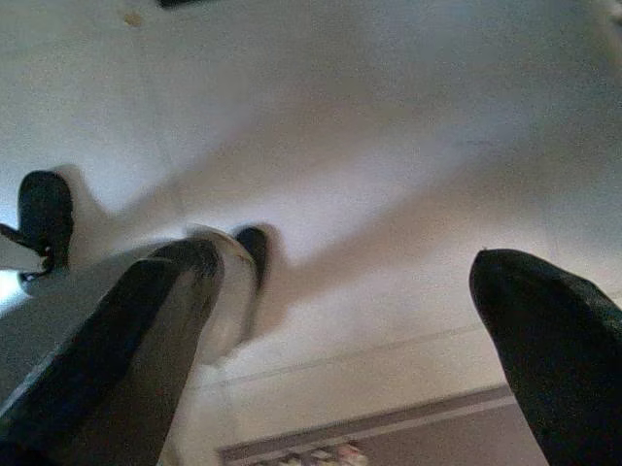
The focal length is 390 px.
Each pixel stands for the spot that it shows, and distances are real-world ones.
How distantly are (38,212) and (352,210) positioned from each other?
1.570 feet

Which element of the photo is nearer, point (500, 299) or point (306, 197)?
point (500, 299)

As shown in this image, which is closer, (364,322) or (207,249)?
(207,249)

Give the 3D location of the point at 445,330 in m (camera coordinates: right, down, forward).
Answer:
(0.221, 0.168, 0.651)

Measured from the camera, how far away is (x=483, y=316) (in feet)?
0.328

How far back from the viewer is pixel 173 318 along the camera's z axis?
74 millimetres

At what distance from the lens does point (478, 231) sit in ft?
2.103

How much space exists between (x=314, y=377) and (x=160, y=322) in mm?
631

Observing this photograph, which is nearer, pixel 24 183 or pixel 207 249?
pixel 207 249

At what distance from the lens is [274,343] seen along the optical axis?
0.650 m

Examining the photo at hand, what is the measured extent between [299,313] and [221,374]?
16.8cm

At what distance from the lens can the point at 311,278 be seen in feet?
2.099

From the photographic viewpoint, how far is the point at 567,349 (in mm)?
68

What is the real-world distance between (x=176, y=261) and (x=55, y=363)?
0.029 meters

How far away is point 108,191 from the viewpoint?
2.039 ft

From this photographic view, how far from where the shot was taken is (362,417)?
661 mm

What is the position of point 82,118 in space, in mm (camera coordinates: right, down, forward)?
(-356, -170, 609)

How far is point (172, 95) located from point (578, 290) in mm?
635

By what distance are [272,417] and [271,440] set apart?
0.041m

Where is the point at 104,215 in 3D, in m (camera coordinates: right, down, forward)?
(-0.330, -0.022, 0.625)

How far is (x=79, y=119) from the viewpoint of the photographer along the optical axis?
60.9cm
